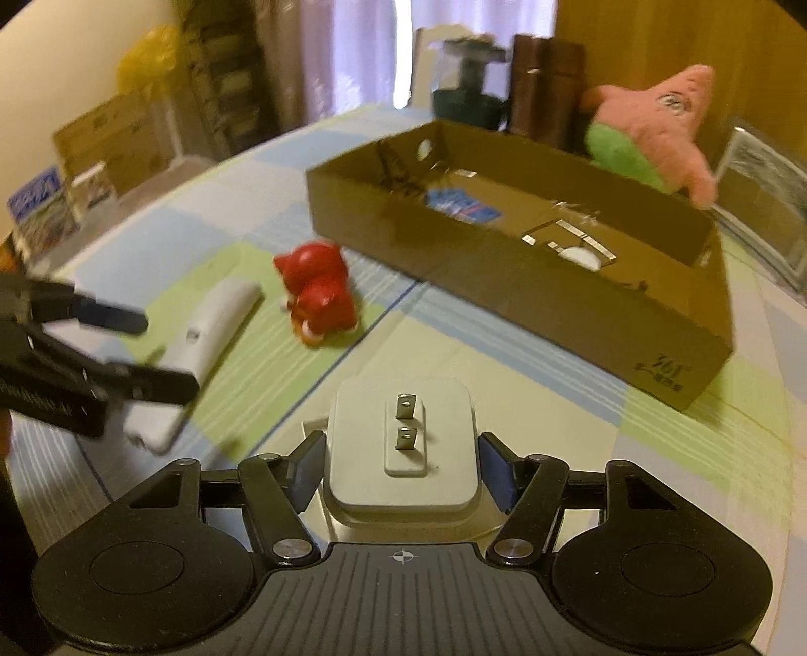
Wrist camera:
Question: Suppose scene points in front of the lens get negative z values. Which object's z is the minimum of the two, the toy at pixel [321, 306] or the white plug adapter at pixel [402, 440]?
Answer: the toy

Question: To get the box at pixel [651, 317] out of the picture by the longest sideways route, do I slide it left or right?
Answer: left

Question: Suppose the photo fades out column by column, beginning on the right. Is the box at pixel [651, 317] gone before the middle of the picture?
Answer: yes

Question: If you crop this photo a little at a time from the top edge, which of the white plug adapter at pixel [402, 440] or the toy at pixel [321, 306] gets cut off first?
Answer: the toy

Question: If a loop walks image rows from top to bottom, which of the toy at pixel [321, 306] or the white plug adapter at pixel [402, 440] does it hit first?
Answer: the toy

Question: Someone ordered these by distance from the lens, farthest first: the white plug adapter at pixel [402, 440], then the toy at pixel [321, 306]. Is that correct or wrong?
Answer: wrong

